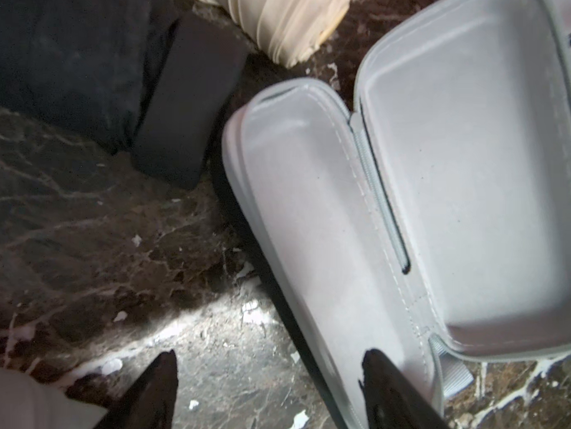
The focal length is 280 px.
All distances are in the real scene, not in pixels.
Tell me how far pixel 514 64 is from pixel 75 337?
20.7 cm

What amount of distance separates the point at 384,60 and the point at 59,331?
0.183 m

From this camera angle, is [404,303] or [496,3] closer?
[496,3]

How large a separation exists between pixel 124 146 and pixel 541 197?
0.546 feet

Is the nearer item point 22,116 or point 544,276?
point 22,116

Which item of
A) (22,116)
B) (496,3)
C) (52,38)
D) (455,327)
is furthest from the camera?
(455,327)

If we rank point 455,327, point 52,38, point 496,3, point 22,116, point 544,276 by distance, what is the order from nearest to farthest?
point 52,38
point 22,116
point 496,3
point 544,276
point 455,327

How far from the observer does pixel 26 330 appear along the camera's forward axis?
0.334 feet

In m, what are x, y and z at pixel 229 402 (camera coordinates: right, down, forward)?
(-0.028, 0.086, 0.138)

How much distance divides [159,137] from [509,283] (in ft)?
0.552

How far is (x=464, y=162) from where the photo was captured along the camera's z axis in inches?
5.46

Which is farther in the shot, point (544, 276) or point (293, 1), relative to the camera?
point (544, 276)

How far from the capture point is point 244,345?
0.453ft

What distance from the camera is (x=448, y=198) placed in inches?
5.75

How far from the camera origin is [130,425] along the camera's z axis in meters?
0.064

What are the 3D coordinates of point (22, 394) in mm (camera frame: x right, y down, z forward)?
(-88, 56, 89)

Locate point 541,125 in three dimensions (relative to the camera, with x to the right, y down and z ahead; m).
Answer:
(0.101, -0.033, 0.118)

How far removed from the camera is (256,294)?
0.137 metres

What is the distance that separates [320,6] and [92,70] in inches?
2.95

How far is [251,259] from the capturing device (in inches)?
5.18

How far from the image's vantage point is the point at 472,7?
4.83 inches

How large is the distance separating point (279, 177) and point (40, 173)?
0.093m

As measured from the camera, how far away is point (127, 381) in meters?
0.119
